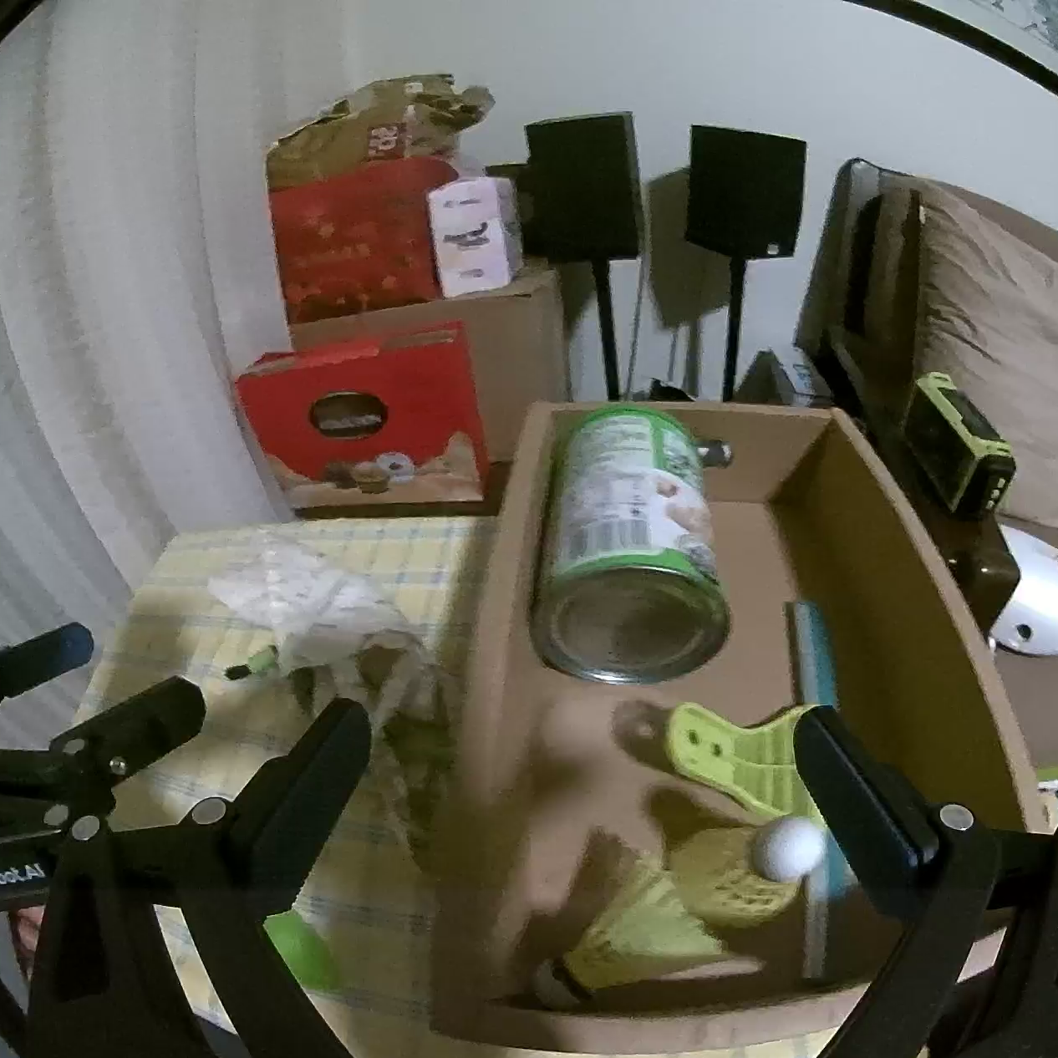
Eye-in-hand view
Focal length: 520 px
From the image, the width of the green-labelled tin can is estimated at 8.6 cm.
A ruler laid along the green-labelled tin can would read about 16.8 cm.
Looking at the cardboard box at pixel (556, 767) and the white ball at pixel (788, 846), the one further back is the cardboard box.
